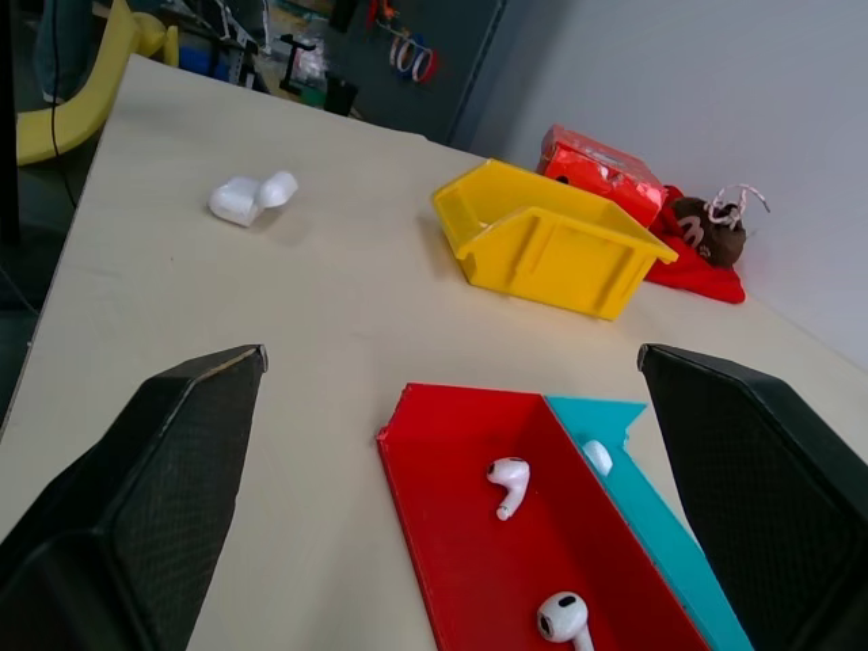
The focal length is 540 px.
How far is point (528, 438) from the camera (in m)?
0.27
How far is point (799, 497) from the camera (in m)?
0.06
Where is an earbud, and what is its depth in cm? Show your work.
Location: (510, 474)
Opposite edges: (505, 459), (517, 508)
Apparent size = sqrt((517 - 505)^2 + (508 - 459)^2) = 50 px
True size ≈ 2.2 cm
Distance from the camera = focal length * true size / apparent size = 540 * 2.2 / 50 = 23.8 cm
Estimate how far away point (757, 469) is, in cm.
6.8
